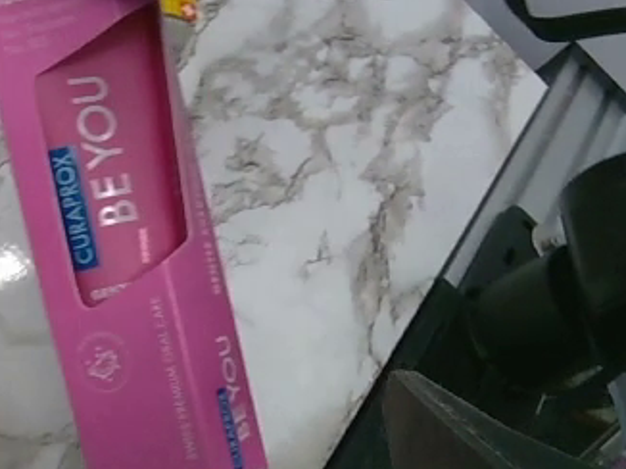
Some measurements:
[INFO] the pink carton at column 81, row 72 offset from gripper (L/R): left by 2.6 centimeters
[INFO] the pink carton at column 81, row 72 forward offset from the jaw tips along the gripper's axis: 8.5 centimeters
